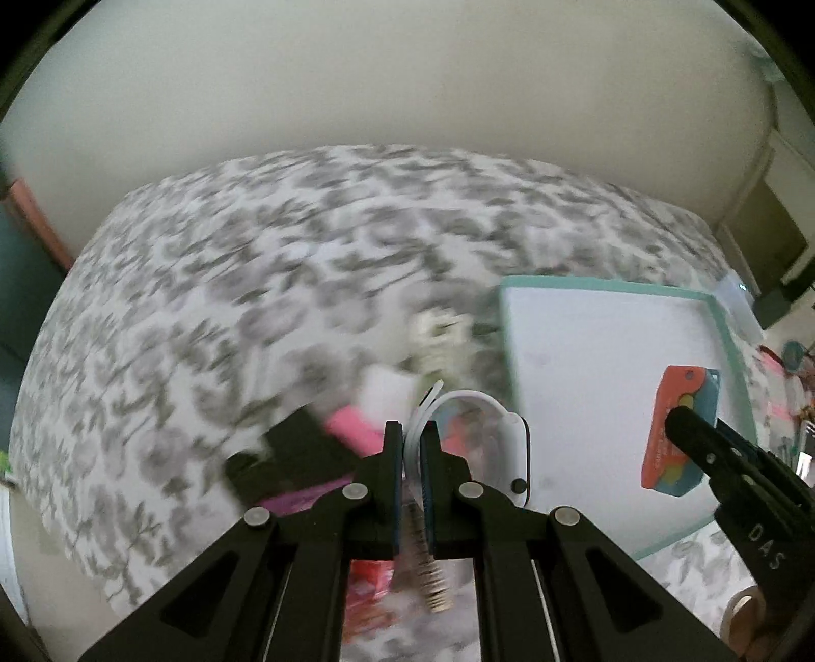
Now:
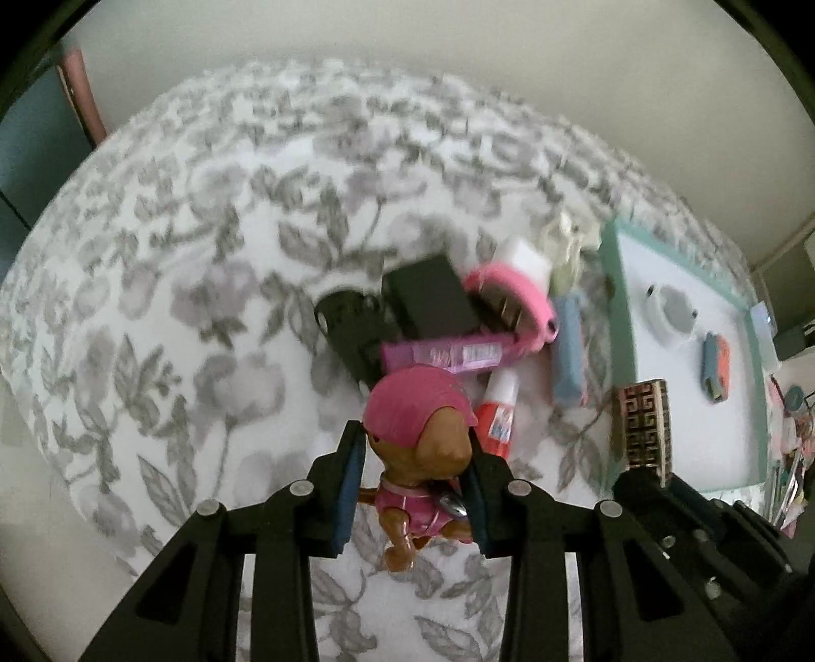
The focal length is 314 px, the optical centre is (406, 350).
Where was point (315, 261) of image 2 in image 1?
[223, 421]
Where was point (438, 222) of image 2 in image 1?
[314, 355]
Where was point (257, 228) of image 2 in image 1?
[179, 393]
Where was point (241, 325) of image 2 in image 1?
[187, 482]
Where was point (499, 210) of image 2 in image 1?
[376, 313]
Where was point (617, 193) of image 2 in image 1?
[521, 227]
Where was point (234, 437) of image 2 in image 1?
hidden
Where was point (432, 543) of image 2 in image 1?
[353, 632]
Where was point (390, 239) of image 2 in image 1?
[274, 389]
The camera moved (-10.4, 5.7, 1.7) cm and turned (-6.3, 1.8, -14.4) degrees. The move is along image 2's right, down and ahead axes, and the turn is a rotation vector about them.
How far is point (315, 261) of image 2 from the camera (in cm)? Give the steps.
Match in image 1: (223, 421)
Lens distortion: too large to triangulate
Depth ≈ 20.8 cm
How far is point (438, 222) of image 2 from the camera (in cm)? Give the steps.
Match in image 1: (314, 355)
Lens distortion: too large to triangulate
Depth ≈ 23.1 cm
